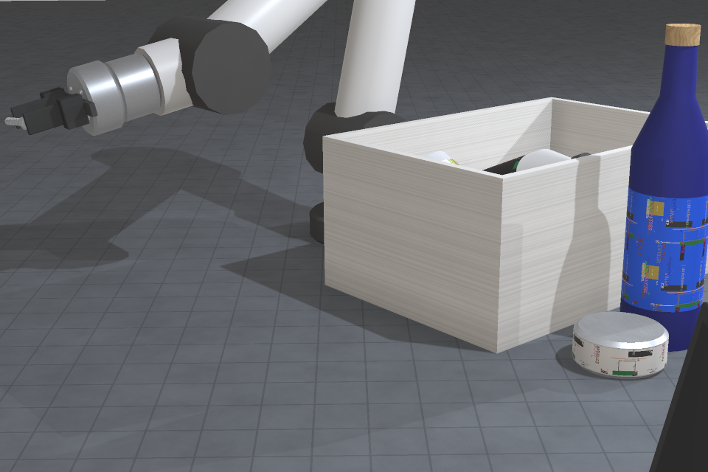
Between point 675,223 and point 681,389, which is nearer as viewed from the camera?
point 681,389

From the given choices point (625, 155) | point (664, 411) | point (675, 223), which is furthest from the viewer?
point (625, 155)

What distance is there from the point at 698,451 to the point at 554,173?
482 millimetres

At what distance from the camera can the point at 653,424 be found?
2.826 feet

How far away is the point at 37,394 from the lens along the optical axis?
0.923 m

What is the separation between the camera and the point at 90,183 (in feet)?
5.440

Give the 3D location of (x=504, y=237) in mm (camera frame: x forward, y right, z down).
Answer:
(972, 138, 1)

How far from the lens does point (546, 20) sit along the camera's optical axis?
4.171 meters

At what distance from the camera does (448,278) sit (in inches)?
40.74

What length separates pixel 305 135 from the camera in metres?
1.353

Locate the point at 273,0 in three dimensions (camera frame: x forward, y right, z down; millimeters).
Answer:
(1165, -89, -259)

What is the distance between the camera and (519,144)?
134.3 cm

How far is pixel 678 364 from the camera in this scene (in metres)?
0.975

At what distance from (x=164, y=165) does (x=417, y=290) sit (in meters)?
0.816

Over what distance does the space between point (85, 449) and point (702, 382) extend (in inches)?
19.02

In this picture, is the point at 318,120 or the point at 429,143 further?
the point at 318,120

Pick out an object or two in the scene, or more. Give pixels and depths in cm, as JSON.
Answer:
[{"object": "can", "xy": [620, 345], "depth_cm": 93.5}]

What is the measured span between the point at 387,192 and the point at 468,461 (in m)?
0.352
